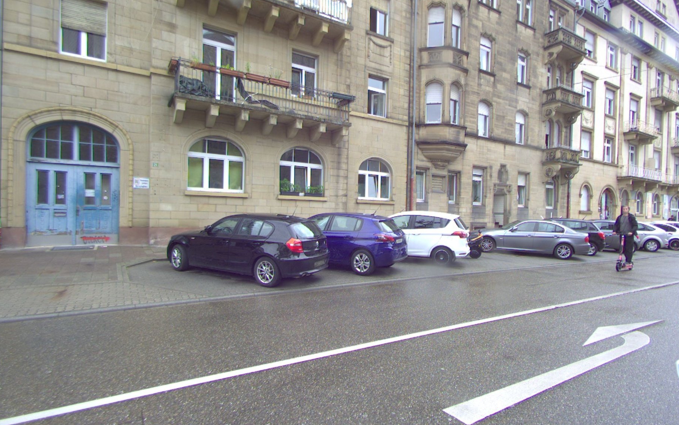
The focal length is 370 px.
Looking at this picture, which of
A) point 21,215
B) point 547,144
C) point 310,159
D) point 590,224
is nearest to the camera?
point 21,215

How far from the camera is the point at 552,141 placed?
25361 millimetres

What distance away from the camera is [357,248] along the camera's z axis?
9.11 m

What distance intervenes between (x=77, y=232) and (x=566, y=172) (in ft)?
91.8

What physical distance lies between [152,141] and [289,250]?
7.30 m

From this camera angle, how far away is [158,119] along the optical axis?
11.8m

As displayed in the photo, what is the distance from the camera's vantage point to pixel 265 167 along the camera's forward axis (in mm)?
13768

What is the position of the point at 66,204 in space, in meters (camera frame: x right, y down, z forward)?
(-8.33, -0.22, 11.17)

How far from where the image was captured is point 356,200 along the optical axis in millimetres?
16468

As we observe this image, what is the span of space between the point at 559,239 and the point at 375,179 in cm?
840

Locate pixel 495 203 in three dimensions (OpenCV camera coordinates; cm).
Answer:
(980, -56, 2303)

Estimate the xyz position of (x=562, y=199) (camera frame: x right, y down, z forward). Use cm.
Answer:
(1569, -88, 2573)

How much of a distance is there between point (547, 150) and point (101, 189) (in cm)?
2451

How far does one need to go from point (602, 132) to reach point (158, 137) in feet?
104

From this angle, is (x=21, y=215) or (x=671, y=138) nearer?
(x=21, y=215)

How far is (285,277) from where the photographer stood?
26.5 ft

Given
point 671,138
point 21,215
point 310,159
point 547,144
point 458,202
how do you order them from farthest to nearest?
point 671,138 > point 547,144 > point 458,202 > point 310,159 > point 21,215

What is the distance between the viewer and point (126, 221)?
38.6 feet

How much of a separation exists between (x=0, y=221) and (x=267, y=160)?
7912mm

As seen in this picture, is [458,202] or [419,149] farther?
[458,202]

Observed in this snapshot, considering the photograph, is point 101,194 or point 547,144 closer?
point 101,194

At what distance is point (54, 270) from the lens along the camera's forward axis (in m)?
7.65

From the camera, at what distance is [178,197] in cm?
1221
